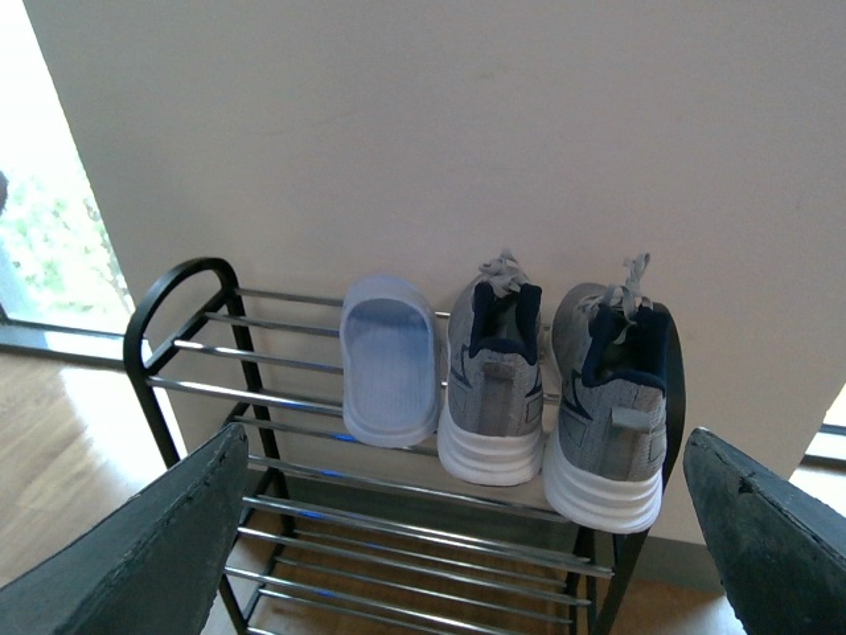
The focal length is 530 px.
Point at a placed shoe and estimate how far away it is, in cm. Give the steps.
Position in the image: (489, 429)
Edges: (450, 366), (538, 368)
Span in pixels = √((538 - 450)² + (368 - 366)²) = 88 px
True span ≈ 6.7 cm
Depth = focal length × true span / span in pixels = 530 × 6.7 / 88 = 40.4 cm
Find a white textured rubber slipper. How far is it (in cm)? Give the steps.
Position in the image: (389, 336)
Edges: (342, 362), (435, 359)
Span in pixels = √((435 - 342)² + (362 - 359)²) = 93 px
True span ≈ 8.7 cm
Depth = focal length × true span / span in pixels = 530 × 8.7 / 93 = 49.6 cm
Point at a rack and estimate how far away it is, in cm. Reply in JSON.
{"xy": [307, 552], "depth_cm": 94.5}
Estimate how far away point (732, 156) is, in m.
0.473
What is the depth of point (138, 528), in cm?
7.0
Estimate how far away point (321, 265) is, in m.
0.610
